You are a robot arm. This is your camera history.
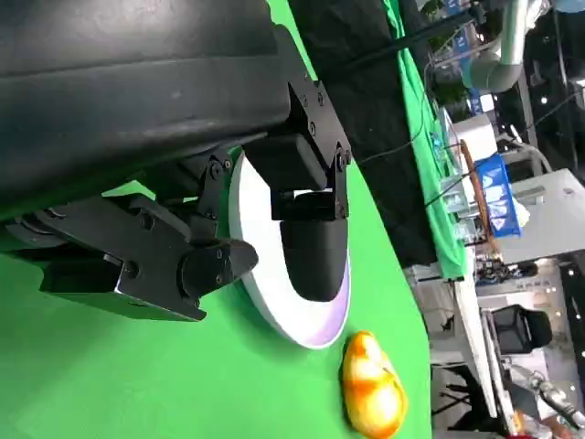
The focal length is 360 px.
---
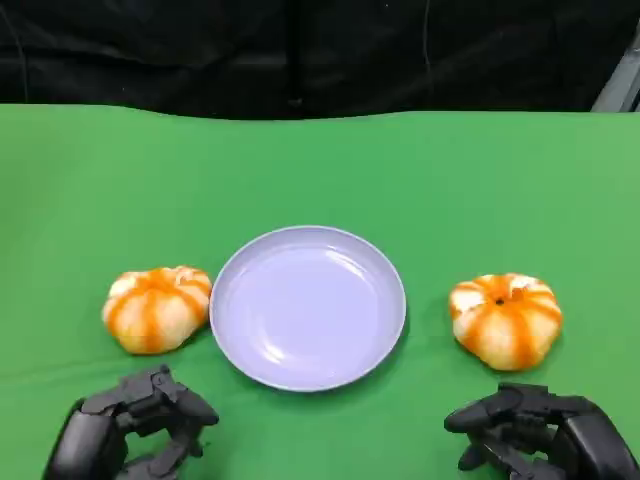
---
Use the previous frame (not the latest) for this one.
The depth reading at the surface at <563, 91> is 4.922 m.
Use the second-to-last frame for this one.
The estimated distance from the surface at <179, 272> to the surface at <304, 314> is 0.232 m.
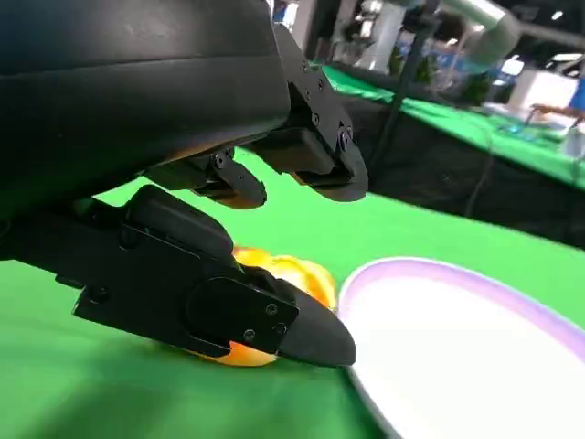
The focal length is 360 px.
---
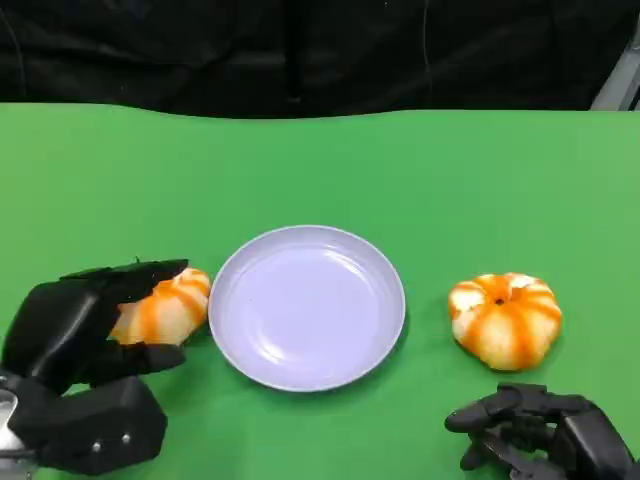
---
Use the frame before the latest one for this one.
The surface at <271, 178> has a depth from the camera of 0.463 m.
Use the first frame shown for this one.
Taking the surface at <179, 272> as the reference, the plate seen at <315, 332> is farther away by 0.213 m.
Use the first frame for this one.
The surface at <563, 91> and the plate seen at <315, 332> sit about 6.184 m from each other.
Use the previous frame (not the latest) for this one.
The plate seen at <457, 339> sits 0.243 m from the camera.
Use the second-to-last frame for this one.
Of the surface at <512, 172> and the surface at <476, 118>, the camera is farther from the surface at <476, 118>.
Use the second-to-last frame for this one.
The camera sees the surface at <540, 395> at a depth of 0.213 m.
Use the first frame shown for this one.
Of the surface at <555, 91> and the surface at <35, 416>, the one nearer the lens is the surface at <35, 416>.
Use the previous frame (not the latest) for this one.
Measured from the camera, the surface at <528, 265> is 0.397 m away.
